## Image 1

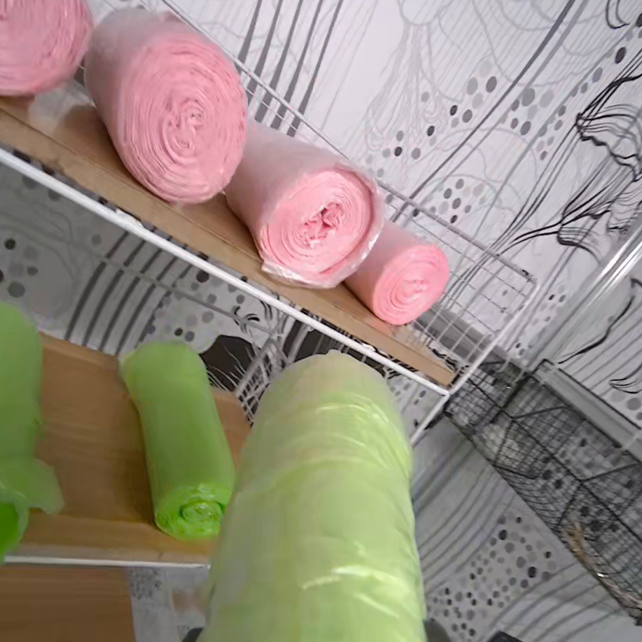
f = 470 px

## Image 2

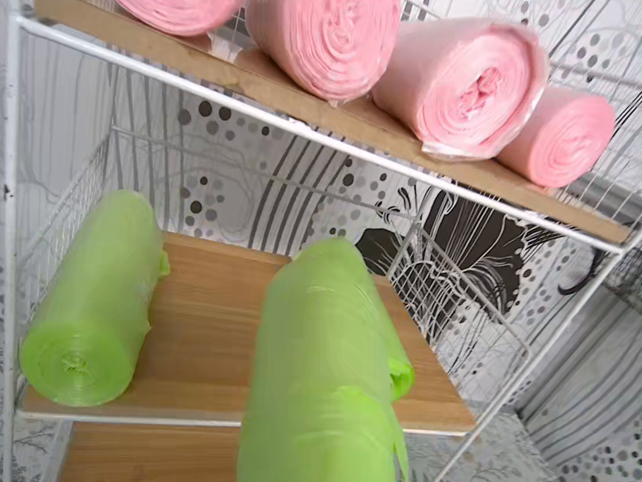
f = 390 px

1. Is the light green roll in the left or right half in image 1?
Left.
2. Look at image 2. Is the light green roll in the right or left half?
Left.
